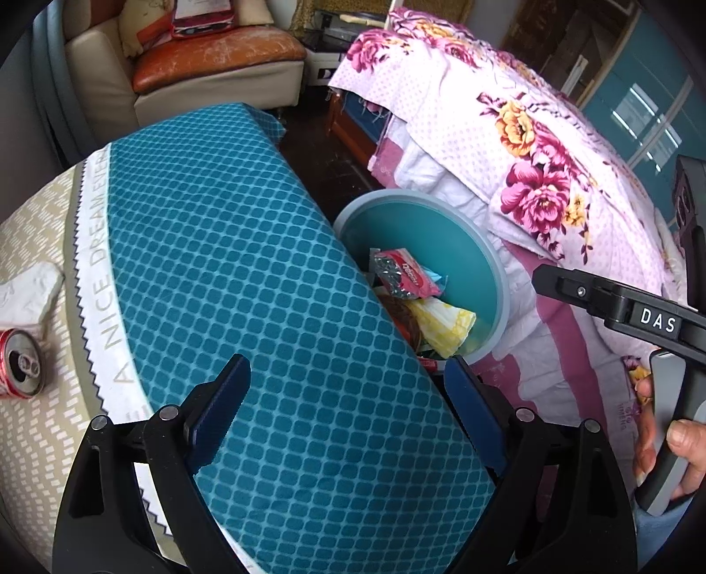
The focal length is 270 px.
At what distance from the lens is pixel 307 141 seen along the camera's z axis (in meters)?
1.06

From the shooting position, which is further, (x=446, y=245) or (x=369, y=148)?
(x=369, y=148)

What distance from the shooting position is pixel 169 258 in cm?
18.2

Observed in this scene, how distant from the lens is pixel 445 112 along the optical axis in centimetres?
37.7

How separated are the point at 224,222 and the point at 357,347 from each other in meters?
0.15

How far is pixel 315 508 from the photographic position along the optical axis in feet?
0.43

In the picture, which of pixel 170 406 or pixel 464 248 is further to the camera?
pixel 464 248

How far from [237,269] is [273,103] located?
3.352 feet

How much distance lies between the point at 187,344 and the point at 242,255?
0.08 m

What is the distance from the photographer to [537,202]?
11.96 inches

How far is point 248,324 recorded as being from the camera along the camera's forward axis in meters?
0.17

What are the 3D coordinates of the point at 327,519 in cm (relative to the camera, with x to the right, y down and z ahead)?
(-1.1, 15.0, 12.8)

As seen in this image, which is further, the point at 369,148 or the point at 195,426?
the point at 369,148

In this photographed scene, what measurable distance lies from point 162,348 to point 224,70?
0.96 metres

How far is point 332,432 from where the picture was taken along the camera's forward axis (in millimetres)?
156

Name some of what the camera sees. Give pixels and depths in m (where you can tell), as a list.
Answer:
- pink floral cover (530, 155): 0.292 m
- crumpled white tissue (27, 292)
- red can (20, 364)
- teal checked cloth (247, 265): 0.193 m

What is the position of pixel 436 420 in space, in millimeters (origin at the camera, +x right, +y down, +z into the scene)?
(66, 95, 170)

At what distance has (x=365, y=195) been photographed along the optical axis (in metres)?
0.33
